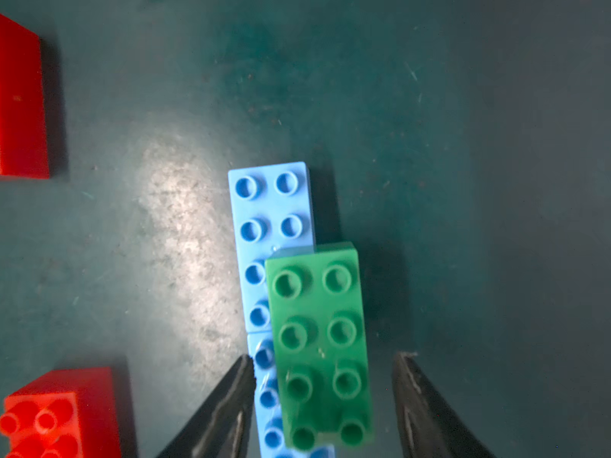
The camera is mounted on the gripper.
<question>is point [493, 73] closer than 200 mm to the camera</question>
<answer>Yep</answer>
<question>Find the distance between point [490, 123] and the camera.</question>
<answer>About 121 mm</answer>
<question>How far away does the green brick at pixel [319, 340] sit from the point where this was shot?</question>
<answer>About 88 mm</answer>
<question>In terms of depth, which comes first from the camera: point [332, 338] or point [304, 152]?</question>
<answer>Point [332, 338]</answer>
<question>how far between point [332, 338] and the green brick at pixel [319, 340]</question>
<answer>About 5 mm</answer>
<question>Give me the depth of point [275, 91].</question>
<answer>About 125 mm</answer>
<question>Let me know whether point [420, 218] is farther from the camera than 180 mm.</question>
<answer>Nope</answer>
